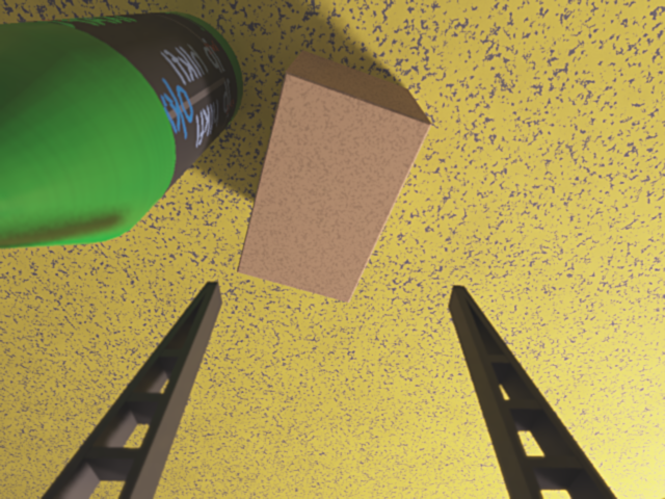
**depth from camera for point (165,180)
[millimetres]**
It's about 136 mm away.

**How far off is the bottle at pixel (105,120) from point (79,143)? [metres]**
approx 0.010 m

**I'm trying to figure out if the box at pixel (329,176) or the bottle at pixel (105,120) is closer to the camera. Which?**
I'd say the bottle.

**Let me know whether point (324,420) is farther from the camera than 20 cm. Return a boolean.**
true

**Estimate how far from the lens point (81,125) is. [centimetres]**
10.2 cm or so.

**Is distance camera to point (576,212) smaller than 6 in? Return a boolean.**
false

